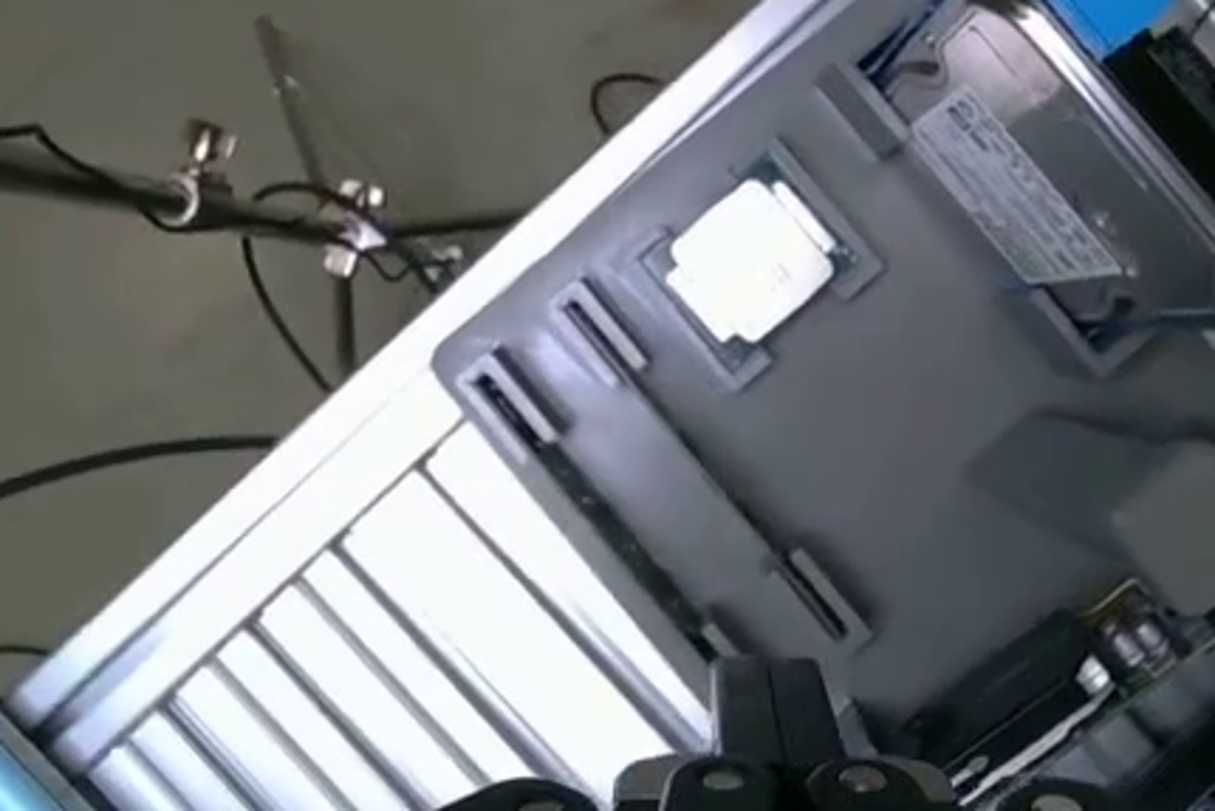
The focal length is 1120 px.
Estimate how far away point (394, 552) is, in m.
0.378
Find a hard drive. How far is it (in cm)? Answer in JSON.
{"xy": [1052, 176], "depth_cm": 27.1}
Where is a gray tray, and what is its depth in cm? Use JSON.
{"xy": [964, 408], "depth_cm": 36.9}
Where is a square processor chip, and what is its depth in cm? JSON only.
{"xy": [753, 267], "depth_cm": 35.8}
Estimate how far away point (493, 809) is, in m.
0.101
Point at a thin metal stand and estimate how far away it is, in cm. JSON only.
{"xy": [4, 168], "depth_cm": 39.5}
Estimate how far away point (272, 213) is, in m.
0.671
